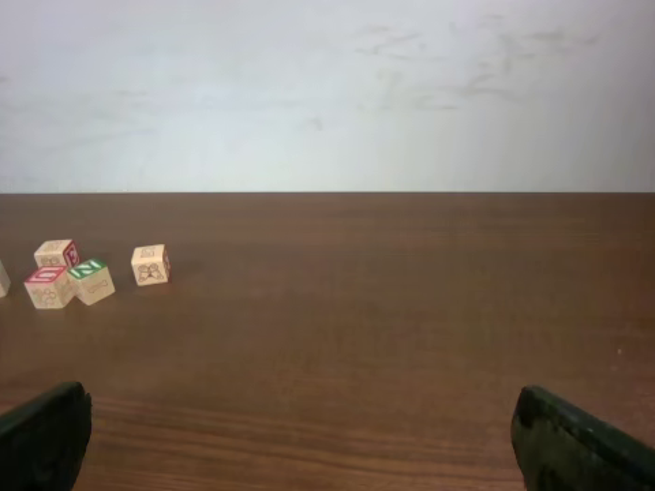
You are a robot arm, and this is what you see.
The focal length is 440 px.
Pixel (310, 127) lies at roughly 59 cm from the camera.
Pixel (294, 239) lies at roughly 52 cm from the camera.
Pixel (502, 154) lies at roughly 59 cm from the camera.
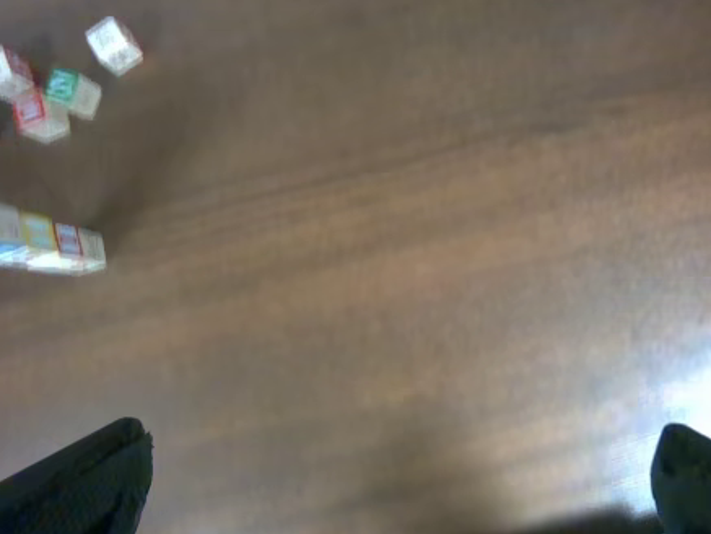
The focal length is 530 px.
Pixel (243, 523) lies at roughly 45 cm from the camera.
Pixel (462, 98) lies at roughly 45 cm from the camera.
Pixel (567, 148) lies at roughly 43 cm from the camera.
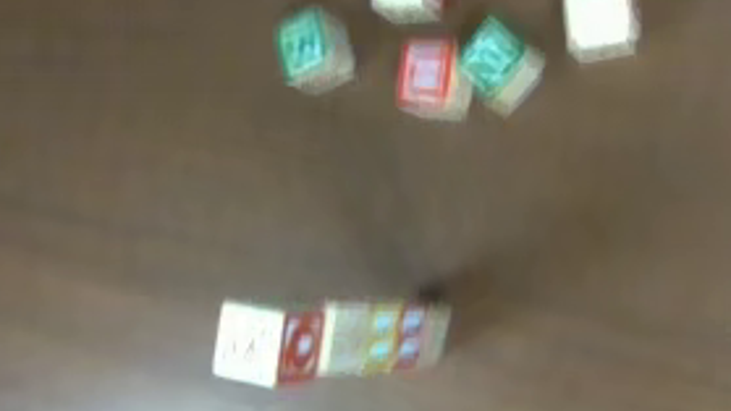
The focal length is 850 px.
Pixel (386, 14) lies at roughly 51 cm from the camera.
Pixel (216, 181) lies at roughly 56 cm from the camera.
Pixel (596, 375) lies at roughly 43 cm from the camera.
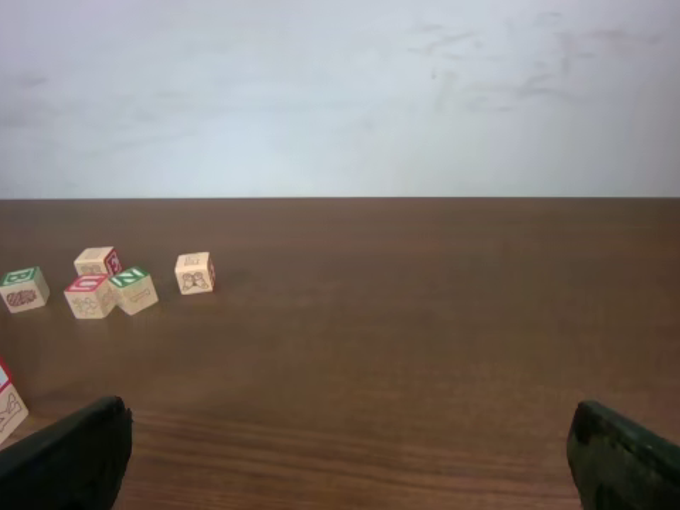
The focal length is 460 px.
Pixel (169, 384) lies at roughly 35 cm from the camera.
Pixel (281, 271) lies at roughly 48 cm from the camera.
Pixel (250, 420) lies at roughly 31 cm from the camera.
